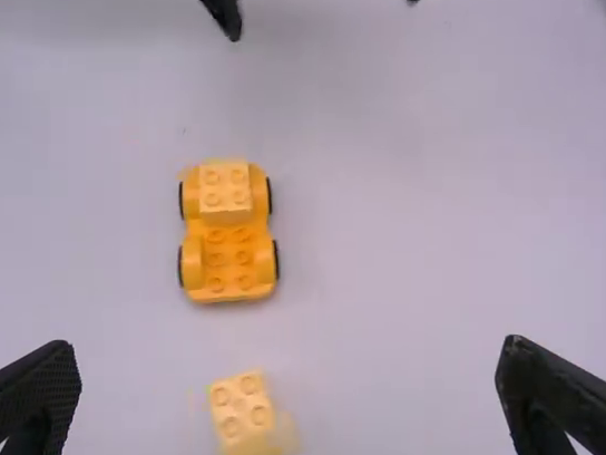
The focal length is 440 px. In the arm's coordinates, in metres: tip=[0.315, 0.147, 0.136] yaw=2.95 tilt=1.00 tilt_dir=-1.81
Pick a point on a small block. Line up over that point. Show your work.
Small block: pixel (243, 410)
Going straight down, the gripper lands at: (268, 422)
Offset right in the picture: about -0.013 m
Offset up in the picture: about 0.006 m
Picture right, in the arm's axes = (cos(yaw), sin(yaw)) = (cos(2.95), sin(2.95)) = (-0.982, 0.190)
Picture up, in the arm's axes = (-sin(yaw), cos(yaw)) = (-0.190, -0.982)
Move = offset right * picture right + offset up * picture up = -0.013 * (-0.982, 0.190) + 0.006 * (-0.190, -0.982) = (0.012, -0.008) m
Target = tip + move = (0.315, 0.147) + (0.012, -0.008) = (0.327, 0.139) m
Length of the move = sqrt(0.012^2 + (-0.008)^2) = 0.014 m
Lined up already (within 0.02 m)? 0.014 < 0.02, so yes
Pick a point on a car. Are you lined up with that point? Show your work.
Car: pixel (228, 265)
Going straight down, the gripper lands at: (268, 422)
Offset right in the picture: about -0.025 m
Offset up in the picture: about 0.087 m
Picture right, in the arm's axes = (cos(yaw), sin(yaw)) = (cos(2.95), sin(2.95)) = (-0.982, 0.190)
Picture up, in the arm's axes = (-sin(yaw), cos(yaw)) = (-0.190, -0.982)
Move = offset right * picture right + offset up * picture up = -0.025 * (-0.982, 0.190) + 0.087 * (-0.190, -0.982) = (0.008, -0.090) m
Target = tip + move = (0.315, 0.147) + (0.008, -0.090) = (0.323, 0.057) m
Length of the move = sqrt(0.008^2 + (-0.090)^2) = 0.090 m
Lined up (within 0.02 m)? 0.090 >= 0.02, so no
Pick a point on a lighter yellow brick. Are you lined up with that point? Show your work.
Lighter yellow brick: pixel (224, 192)
Going straight down, the gripper lands at: (268, 422)
Offset right in the picture: about -0.029 m
Offset up in the picture: about 0.127 m
Picture right, in the arm's axes = (cos(yaw), sin(yaw)) = (cos(2.95), sin(2.95)) = (-0.982, 0.190)
Picture up, in the arm's axes = (-sin(yaw), cos(yaw)) = (-0.190, -0.982)
Move = offset right * picture right + offset up * picture up = -0.029 * (-0.982, 0.190) + 0.127 * (-0.190, -0.982) = (0.004, -0.130) m
Target = tip + move = (0.315, 0.147) + (0.004, -0.130) = (0.319, 0.017) m
Length of the move = sqrt(0.004^2 + (-0.130)^2) = 0.130 m
Lined up (within 0.02 m)? 0.130 >= 0.02, so no
